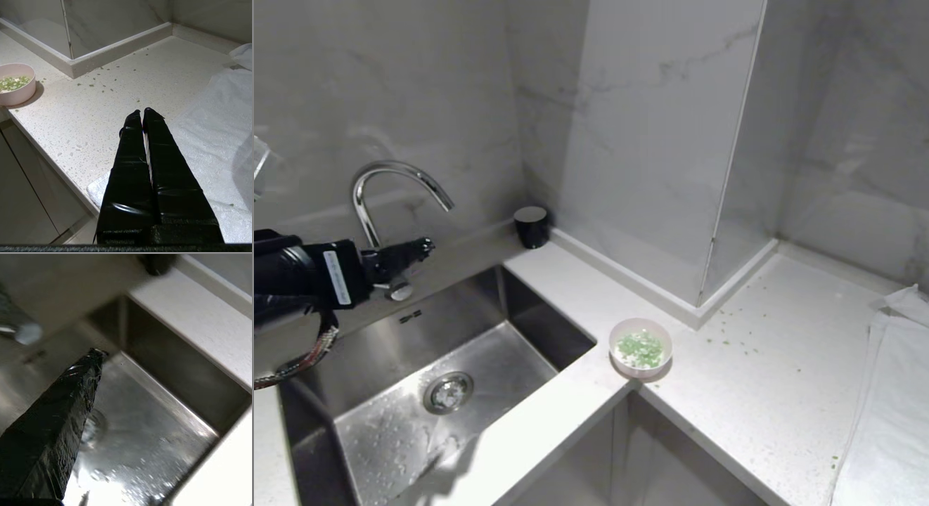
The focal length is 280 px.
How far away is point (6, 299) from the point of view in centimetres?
53.3

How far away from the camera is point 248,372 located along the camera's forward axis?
1.825 feet

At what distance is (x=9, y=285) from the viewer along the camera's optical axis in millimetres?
596

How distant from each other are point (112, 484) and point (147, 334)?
1.171 ft

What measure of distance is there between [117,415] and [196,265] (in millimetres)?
421

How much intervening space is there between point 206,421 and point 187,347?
22.5cm

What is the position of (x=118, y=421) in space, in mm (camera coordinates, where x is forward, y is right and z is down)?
(726, -18, 108)

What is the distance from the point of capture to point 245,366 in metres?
0.56

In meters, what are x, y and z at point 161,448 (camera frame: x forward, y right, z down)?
(0.691, 0.090, 0.171)

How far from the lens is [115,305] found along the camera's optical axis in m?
0.67

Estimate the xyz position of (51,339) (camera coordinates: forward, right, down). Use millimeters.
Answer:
(607, -148, -83)

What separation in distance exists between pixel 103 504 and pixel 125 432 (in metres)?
0.17

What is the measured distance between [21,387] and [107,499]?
0.30m

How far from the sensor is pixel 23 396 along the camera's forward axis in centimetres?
65.4

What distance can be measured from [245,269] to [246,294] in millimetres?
59

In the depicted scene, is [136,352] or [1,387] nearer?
[1,387]

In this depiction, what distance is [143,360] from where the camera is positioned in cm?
75.8

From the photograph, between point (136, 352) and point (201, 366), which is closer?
point (201, 366)

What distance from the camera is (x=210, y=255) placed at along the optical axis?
2.028 ft

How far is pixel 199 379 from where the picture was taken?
633 mm
